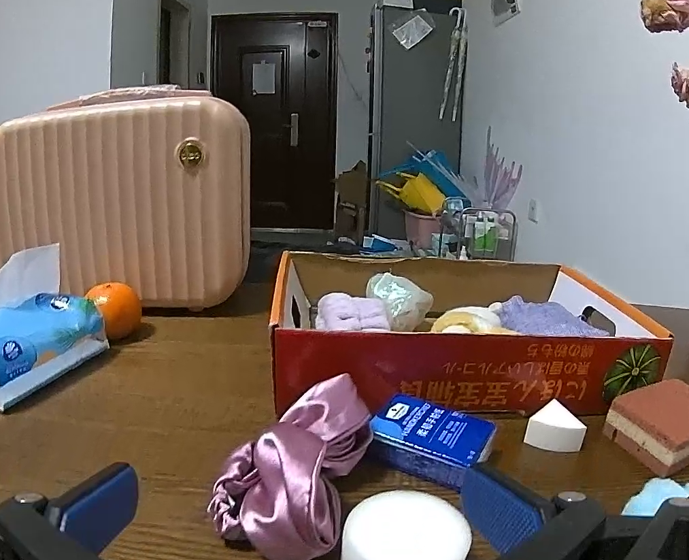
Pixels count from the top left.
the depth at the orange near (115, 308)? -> 18.1 inches
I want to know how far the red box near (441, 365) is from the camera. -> 13.6 inches
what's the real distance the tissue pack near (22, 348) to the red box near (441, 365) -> 12.5 inches
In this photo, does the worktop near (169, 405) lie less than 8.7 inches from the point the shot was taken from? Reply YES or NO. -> NO
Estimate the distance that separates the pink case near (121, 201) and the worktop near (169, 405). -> 9.8 inches
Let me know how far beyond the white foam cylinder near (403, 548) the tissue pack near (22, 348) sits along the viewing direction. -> 5.6 inches
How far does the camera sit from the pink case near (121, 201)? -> 19.6 inches
